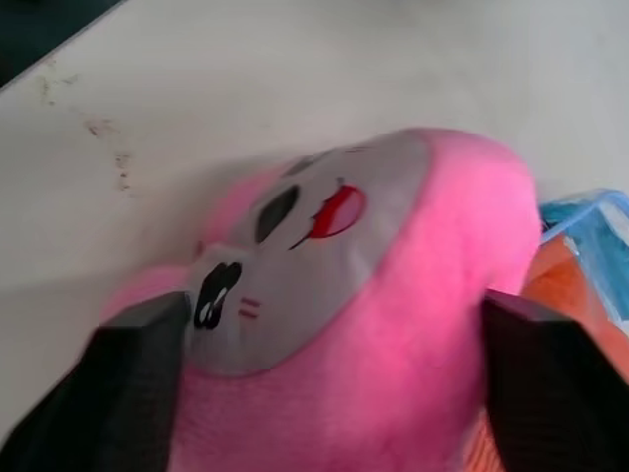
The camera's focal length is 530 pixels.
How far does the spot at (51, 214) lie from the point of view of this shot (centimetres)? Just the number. 13.2
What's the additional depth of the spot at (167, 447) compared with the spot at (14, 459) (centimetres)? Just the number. 2.2
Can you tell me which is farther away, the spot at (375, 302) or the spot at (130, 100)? spot at (130, 100)
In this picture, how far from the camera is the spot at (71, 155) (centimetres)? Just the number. 14.1
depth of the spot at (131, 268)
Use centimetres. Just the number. 14.0
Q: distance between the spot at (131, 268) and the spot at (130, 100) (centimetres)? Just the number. 5.2
